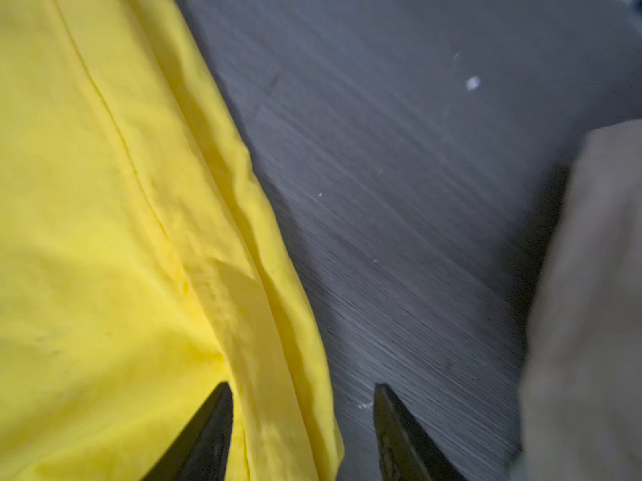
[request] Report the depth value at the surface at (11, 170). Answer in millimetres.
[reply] 132
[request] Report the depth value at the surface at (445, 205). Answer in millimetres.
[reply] 182
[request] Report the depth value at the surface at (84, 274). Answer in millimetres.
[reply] 134
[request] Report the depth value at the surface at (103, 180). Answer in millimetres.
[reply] 136
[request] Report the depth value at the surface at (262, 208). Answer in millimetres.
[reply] 152
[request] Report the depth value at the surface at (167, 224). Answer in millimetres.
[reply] 129
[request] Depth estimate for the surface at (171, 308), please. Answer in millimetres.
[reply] 139
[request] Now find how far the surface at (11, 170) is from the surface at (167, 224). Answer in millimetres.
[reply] 92
